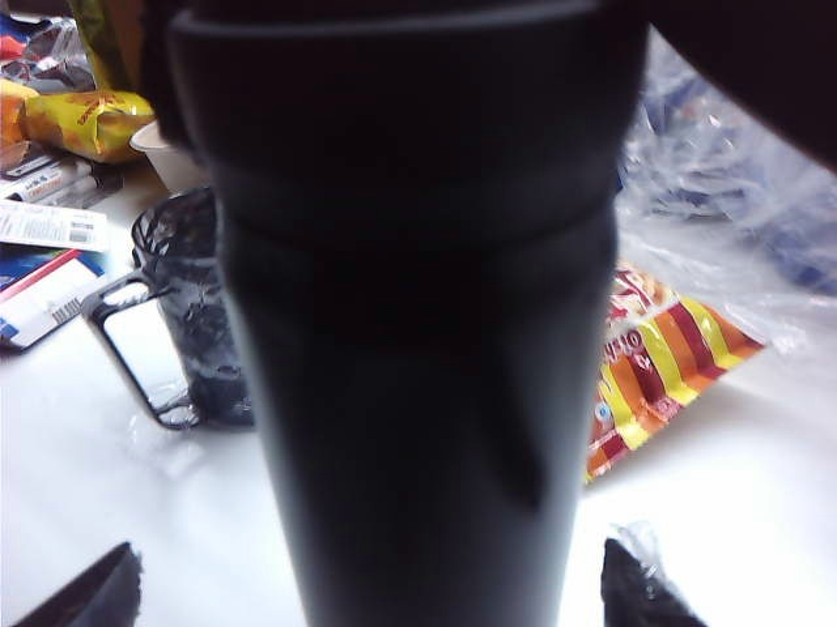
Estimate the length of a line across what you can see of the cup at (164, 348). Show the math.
Real size: about 10.0 cm
Edge pixels: (141, 215), (179, 427)
Size in pixels = sqrt((179 - 141)^2 + (427 - 215)^2) = 215 px
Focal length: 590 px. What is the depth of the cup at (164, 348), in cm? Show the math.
Distance from the camera = focal length * real size / size in pixels = 590 * 10.0 / 215 = 27.4 cm
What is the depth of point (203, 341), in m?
0.26
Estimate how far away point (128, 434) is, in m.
0.29
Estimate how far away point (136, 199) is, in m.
0.52
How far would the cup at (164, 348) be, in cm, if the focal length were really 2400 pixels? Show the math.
Distance from the camera = focal length * real size / size in pixels = 2400 * 10.0 / 215 = 111.6 cm
